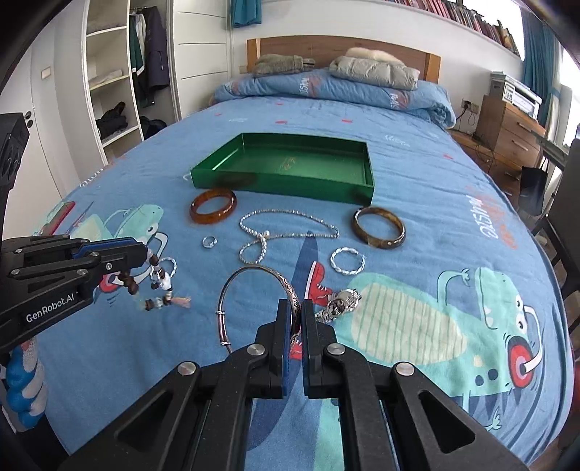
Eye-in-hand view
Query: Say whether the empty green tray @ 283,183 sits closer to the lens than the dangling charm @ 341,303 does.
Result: Nope
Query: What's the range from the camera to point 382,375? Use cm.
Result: 6.2 centimeters
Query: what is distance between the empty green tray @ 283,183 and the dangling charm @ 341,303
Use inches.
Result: 7.7 inches
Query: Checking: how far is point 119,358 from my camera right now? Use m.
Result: 0.161 meters
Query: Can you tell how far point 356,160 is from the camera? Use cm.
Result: 43.7 centimeters
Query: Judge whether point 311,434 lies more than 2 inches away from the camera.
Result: Yep
